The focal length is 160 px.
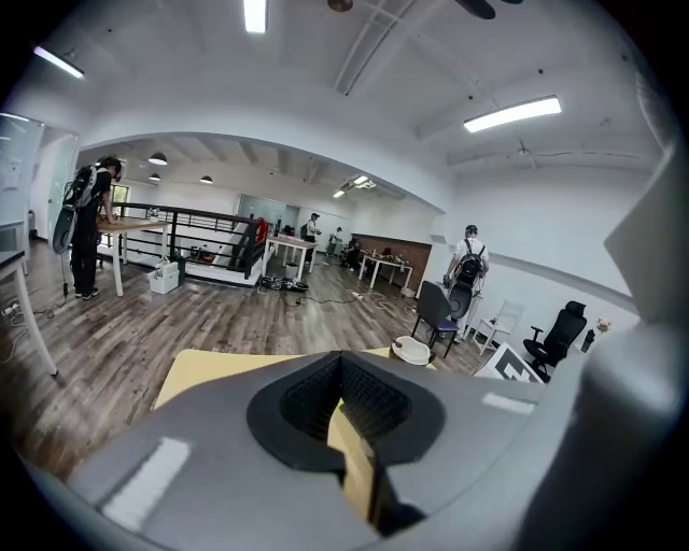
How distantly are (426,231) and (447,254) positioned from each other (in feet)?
3.471

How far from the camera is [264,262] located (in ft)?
9.634

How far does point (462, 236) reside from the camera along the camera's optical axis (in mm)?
2942

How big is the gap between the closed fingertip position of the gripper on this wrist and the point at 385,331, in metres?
2.181

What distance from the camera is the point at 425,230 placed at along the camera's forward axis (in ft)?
13.428

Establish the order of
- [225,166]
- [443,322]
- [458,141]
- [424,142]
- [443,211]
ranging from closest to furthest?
[443,322]
[458,141]
[424,142]
[443,211]
[225,166]

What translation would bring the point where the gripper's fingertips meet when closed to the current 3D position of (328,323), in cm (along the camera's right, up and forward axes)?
(-16.1, -57.2, 184.4)

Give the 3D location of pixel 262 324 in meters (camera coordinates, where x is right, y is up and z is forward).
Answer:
(-0.827, -0.540, 1.561)

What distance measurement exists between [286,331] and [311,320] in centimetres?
41.4

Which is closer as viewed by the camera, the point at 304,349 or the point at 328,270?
the point at 304,349

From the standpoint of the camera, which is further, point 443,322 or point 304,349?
point 443,322

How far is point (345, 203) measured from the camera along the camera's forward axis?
5504 millimetres

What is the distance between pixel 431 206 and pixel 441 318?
2.737m

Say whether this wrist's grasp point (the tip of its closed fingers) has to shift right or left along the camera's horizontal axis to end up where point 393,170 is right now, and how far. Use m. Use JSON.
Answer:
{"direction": "right", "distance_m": 0.935}

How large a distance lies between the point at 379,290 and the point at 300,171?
452.3 centimetres

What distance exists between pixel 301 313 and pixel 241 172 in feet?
17.190

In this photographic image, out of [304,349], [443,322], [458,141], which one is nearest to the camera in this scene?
[304,349]

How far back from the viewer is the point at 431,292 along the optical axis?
5.074ft

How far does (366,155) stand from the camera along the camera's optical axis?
2373 mm

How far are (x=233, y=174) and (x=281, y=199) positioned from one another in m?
1.873

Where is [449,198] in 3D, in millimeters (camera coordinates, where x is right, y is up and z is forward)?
(2462, 1699, 3112)

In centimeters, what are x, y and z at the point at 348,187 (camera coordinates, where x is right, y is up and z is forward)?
(22.8, 277.8, 492.5)

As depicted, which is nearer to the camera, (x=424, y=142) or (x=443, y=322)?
(x=443, y=322)

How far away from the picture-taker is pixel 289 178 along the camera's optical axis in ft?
15.748

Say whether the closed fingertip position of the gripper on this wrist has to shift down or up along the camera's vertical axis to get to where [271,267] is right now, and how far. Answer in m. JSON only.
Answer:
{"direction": "up", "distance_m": 0.189}

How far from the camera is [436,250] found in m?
3.537

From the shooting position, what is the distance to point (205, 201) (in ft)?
14.090
